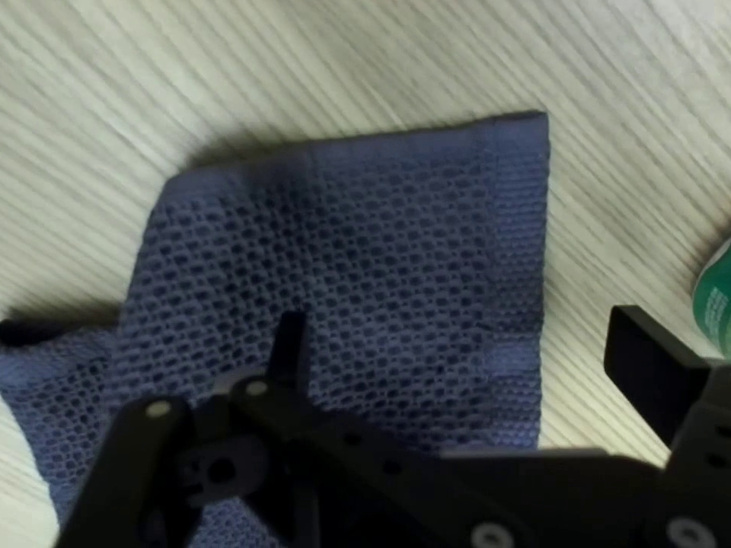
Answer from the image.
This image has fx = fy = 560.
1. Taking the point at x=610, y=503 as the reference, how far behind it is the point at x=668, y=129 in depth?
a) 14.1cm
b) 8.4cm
b) 8.4cm
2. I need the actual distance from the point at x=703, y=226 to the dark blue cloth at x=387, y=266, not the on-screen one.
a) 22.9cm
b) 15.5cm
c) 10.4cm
c) 10.4cm
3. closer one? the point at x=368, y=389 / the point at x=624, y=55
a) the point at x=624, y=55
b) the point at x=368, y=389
a) the point at x=624, y=55
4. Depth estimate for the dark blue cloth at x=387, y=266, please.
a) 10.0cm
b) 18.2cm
b) 18.2cm
